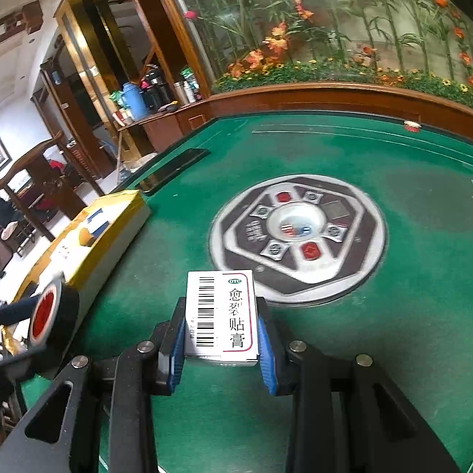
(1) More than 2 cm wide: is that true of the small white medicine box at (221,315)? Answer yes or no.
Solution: Yes
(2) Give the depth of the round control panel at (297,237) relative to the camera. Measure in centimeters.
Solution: About 21.4 cm
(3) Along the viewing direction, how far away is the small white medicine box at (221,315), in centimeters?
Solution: About 10.3 cm
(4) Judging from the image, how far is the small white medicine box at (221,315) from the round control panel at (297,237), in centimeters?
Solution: About 14.0 cm
